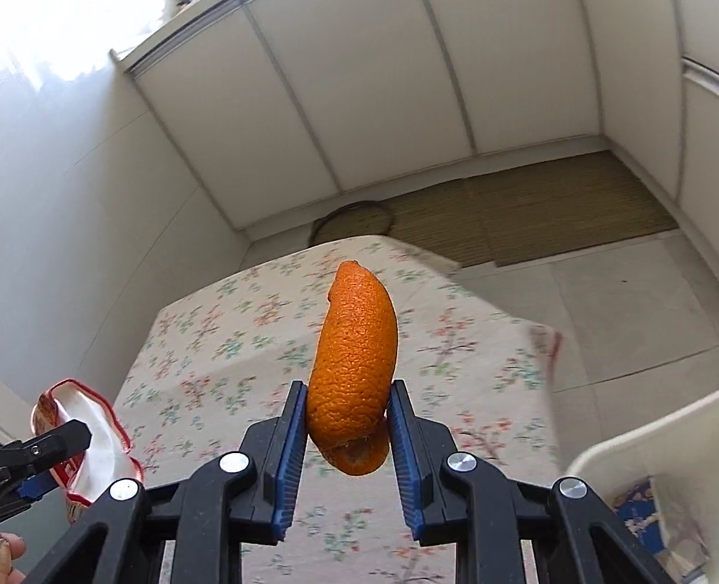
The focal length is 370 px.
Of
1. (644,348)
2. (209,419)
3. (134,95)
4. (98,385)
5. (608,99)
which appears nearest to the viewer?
(209,419)

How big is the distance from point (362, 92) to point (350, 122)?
0.093 metres

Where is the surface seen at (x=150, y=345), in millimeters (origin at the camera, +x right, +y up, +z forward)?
(-371, -94, 576)

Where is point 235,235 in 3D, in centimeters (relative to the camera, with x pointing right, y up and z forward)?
(-41.7, 19.5, 119.2)

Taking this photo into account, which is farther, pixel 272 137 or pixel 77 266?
pixel 272 137

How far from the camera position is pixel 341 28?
2.349 ft

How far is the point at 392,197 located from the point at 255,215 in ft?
1.441

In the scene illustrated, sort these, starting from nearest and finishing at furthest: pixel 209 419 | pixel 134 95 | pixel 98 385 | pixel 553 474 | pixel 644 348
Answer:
pixel 553 474 → pixel 209 419 → pixel 644 348 → pixel 98 385 → pixel 134 95

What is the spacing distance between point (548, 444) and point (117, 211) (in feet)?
3.047

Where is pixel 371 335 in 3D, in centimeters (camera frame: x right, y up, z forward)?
(0.4, -1.4, 11.7)

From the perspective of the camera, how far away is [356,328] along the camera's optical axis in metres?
0.118

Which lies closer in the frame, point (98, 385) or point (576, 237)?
point (98, 385)

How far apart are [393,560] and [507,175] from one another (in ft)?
3.259

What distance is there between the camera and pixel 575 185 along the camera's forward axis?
828mm

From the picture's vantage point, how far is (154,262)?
0.830 meters

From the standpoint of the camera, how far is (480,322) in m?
0.359

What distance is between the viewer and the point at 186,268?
0.943 m

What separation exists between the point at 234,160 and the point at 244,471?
3.516 ft

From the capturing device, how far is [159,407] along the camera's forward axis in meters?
0.446

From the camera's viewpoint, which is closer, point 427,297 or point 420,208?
point 427,297

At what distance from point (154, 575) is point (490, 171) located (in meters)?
1.109

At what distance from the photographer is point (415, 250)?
0.572m

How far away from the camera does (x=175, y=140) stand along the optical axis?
943 mm
